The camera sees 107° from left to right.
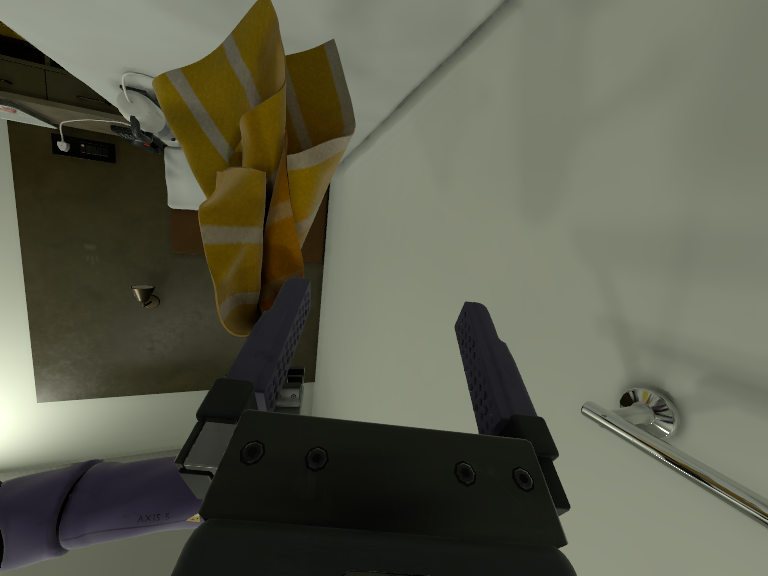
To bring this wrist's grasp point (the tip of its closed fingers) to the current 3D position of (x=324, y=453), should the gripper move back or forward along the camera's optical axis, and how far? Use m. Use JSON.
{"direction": "back", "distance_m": 0.071}

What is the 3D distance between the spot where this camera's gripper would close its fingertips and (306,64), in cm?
25.6

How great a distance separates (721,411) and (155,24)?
1.09m

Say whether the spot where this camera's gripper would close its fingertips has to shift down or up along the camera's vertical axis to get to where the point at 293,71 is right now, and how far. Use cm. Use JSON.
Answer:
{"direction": "up", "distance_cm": 20.2}

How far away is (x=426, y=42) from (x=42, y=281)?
2.44 meters

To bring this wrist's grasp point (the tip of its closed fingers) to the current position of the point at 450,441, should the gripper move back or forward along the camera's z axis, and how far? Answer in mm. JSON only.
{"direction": "back", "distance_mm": 65}

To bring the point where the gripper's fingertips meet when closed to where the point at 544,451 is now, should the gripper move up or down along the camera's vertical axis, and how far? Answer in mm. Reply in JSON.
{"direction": "down", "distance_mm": 37}

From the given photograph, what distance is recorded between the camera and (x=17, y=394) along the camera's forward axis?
1.79 metres

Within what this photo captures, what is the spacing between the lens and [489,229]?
0.52 meters

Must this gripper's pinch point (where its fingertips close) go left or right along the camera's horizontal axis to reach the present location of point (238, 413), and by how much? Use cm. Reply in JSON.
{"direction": "left", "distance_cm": 3.8}

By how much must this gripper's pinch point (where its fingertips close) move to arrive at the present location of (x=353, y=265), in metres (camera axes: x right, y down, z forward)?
(-0.152, -0.119, 1.276)

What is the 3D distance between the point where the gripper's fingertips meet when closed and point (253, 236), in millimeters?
119

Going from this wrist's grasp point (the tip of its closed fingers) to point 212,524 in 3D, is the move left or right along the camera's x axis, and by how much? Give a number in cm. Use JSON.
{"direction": "left", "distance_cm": 3.0}

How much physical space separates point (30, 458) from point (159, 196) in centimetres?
194.1

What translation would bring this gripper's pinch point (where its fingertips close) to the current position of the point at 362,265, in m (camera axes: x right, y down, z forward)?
(-0.097, -0.107, 1.131)

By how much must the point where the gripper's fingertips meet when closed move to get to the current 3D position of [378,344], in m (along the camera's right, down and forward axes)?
(-0.021, 0.198, 0.899)

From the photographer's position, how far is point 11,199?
1606mm

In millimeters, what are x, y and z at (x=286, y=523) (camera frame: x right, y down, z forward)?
(-17, 42, 50)

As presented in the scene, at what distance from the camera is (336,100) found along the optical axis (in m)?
0.26

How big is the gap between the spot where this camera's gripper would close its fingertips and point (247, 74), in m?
0.22
